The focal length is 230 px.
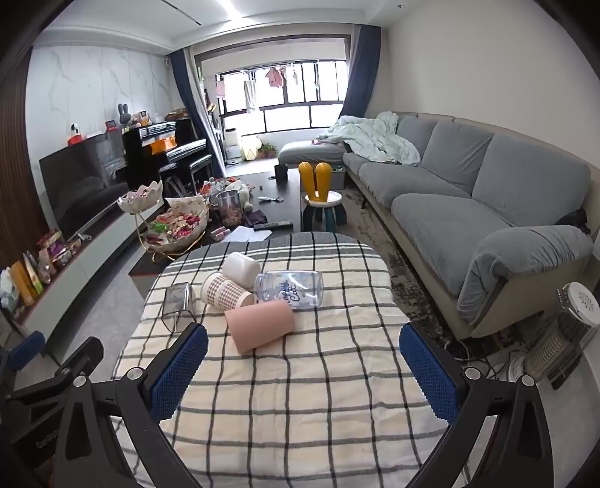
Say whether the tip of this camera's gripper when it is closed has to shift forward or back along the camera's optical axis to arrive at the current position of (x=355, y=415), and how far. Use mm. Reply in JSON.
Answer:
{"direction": "forward", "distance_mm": 134}

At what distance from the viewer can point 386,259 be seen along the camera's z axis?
135.8 centimetres

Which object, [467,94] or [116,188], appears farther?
[116,188]

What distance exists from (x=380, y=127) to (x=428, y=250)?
2017 mm

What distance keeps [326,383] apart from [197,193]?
2903 mm

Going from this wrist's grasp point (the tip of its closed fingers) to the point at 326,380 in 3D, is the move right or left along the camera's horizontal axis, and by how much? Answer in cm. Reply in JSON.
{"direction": "right", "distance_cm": 3.4}

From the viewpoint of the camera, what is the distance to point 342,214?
1.68 metres

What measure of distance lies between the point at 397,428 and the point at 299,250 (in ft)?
1.54

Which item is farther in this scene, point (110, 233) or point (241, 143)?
point (241, 143)

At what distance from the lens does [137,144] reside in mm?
1770

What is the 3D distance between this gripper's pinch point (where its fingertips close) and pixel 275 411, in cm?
23.8

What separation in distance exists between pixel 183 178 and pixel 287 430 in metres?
2.88

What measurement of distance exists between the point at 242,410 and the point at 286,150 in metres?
2.70

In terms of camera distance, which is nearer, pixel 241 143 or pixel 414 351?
pixel 414 351

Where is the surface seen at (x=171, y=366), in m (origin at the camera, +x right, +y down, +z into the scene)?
(-0.052, 0.042, 0.073)

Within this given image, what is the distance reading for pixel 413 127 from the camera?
190.2 centimetres

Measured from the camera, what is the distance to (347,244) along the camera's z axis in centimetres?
60.6

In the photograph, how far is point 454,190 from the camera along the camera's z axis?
3.972 ft

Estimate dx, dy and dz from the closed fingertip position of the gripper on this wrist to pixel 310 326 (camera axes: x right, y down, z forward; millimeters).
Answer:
(12, 86, 277)

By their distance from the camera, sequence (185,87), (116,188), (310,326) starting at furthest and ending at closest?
(185,87) → (116,188) → (310,326)

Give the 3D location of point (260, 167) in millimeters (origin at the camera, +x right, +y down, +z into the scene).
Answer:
(-719, -1532, 3651)

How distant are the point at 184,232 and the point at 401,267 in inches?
45.37

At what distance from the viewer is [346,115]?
9.399 feet

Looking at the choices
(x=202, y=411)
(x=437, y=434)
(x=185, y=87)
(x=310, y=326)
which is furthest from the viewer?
(x=185, y=87)

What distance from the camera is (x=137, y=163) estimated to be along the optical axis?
1.90m

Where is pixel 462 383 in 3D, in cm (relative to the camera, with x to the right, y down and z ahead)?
(5.6, 4.4, 5.9)

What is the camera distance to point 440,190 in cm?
121.9
